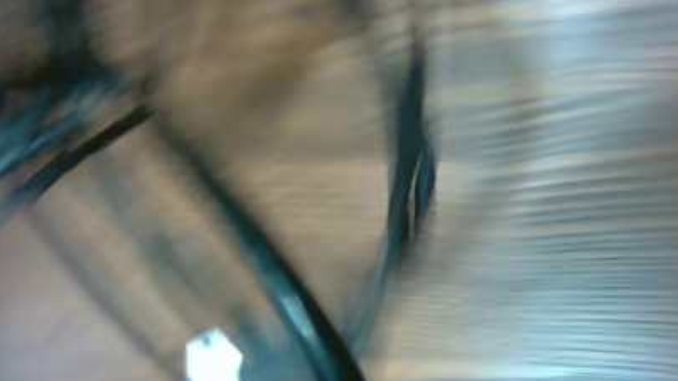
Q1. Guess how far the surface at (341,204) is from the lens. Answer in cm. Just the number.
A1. 20.3

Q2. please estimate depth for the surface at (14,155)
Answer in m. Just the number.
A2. 0.301

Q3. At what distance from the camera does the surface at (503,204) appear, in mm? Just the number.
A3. 170

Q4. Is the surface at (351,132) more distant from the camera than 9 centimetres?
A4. Yes.

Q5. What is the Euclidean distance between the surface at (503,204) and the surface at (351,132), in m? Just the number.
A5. 0.058

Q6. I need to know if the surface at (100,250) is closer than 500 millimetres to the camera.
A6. Yes.

